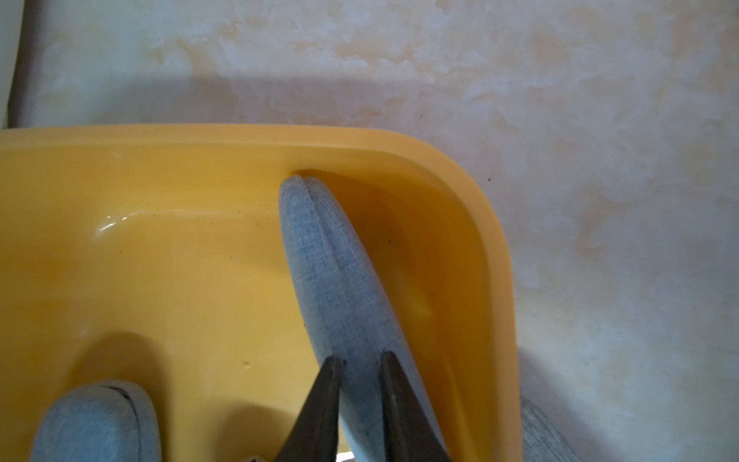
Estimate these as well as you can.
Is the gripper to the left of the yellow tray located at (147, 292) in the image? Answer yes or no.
No
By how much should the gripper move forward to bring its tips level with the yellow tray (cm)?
6.6cm
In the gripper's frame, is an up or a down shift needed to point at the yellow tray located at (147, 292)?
Down
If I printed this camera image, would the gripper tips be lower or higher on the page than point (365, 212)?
Lower
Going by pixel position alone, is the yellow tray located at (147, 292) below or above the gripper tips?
Above
